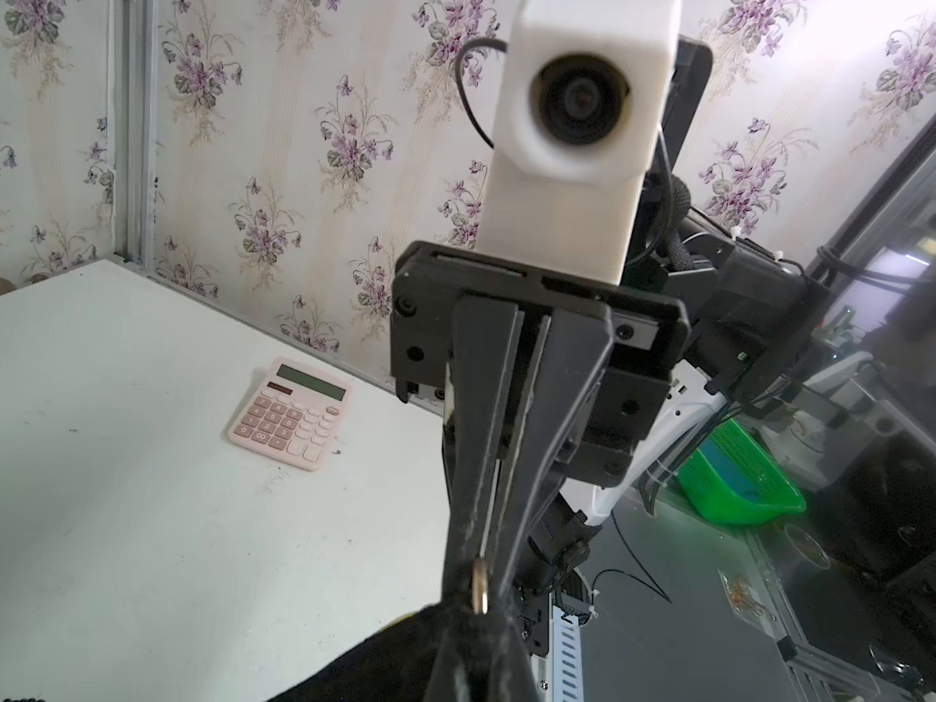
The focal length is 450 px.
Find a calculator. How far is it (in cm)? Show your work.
Position in the image: (288, 423)
Edges: (252, 397), (338, 430)
Size in the image = sqrt((338 - 252)^2 + (430 - 397)^2) = 92 px
Actual size: about 11.9 cm
Depth = focal length * actual size / size in the image = 450 * 11.9 / 92 = 58.2 cm
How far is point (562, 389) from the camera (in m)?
0.120
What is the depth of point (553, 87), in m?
0.095
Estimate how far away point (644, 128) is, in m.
0.097
